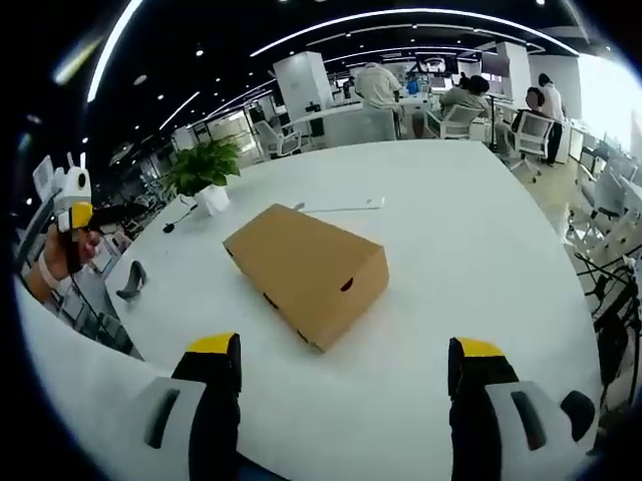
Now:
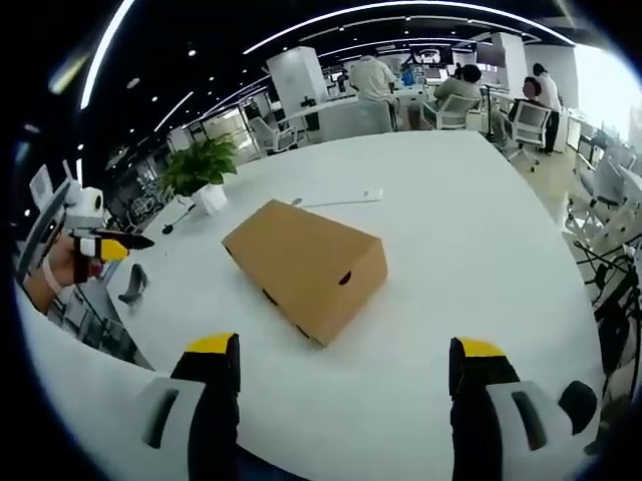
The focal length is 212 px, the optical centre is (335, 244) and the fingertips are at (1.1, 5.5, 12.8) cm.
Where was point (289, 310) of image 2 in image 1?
[289, 314]
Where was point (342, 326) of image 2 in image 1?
[342, 332]
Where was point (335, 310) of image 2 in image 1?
[336, 315]
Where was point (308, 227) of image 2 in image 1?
[310, 233]
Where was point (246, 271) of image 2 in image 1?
[247, 273]
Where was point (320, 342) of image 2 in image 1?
[319, 347]
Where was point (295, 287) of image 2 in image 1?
[296, 290]
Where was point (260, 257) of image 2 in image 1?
[261, 260]
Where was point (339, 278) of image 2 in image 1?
[341, 284]
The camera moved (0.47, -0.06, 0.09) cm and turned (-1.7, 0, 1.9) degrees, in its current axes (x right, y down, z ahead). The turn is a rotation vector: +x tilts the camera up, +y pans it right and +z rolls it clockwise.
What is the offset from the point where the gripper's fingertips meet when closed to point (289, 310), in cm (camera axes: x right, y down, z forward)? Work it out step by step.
In image 1: (289, 314)
Lens distortion: small
Without the rotation = (289, 314) rotated by (1.7, 0, -1.9) degrees = (292, 309)
Disparity in x = 292 − 289 = 3 px, too small to triangulate
Depth ≈ 23.7 cm
Right of the camera ≈ -5.4 cm
Down from the camera ≈ 7.7 cm
Offset = (right, down, depth) − fingertips = (-5.4, 7.7, 23.7) − (1.1, 5.5, 12.8) = (-6.5, 2.2, 10.9) cm
Between the fingers? no
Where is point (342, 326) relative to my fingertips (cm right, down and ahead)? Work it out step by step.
In image 1: (342, 332)
Lens distortion: small
Without the rotation = (342, 332) rotated by (1.7, 0, -1.9) degrees = (345, 324)
Disparity in x = 345 − 342 = 3 px, too small to triangulate
Depth ≈ 28.4 cm
Right of the camera ≈ 1.0 cm
Down from the camera ≈ 11.5 cm
Offset = (right, down, depth) − fingertips = (1.0, 11.5, 28.4) − (1.1, 5.5, 12.8) = (-0.1, 6.0, 15.6) cm
Between the fingers? no
